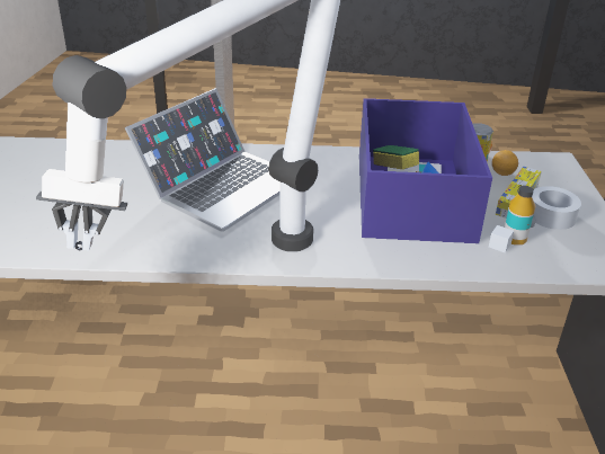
straight-line distance the cube at (500, 239) to the bottle at (521, 215): 0.07 meters
real distance the spot at (375, 238) to the sponge at (396, 157): 0.27 meters
estimated depth of the sponge at (396, 157): 1.62 meters
viewer distance to the cube at (500, 239): 1.41 meters
